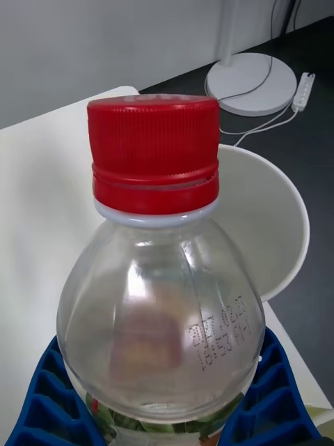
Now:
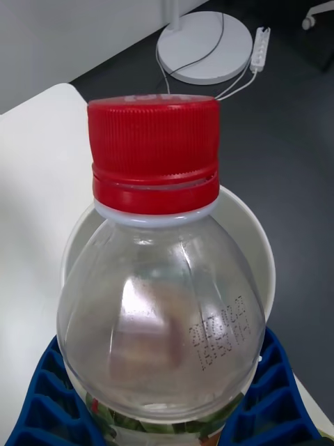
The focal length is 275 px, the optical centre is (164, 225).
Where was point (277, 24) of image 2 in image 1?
[322, 71]
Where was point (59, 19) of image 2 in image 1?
[125, 43]
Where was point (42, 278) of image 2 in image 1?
[82, 243]
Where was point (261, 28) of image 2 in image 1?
[307, 73]
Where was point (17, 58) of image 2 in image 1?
[82, 70]
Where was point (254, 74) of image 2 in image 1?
[295, 113]
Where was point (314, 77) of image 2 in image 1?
out of view
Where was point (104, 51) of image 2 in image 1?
[158, 75]
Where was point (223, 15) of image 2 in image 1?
[271, 58]
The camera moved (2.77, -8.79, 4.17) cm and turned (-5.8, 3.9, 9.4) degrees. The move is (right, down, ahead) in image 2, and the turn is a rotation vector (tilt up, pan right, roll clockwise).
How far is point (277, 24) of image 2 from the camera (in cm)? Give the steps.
Same point in image 1: (322, 71)
Lens distortion: too large to triangulate
Depth by eye ≈ 173.5 cm
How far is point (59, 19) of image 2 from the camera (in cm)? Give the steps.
Same point in image 1: (125, 43)
Lens distortion: small
Corrected for the turn = (125, 43) rotated by (5.8, -3.9, -9.4) degrees = (67, 8)
Parallax in y = 8 - 19 = -11 px
Pixels from centre = 8 - 225 = -217 px
Depth = (focal length · move down - pixels from centre · move ahead) / parallax = (275 · (-8.79) - (-217) · 4.17) / (-11) = (-2417.25 - (-904.89)) / (-11) = -1512.36 / (-11) = 137.5 cm
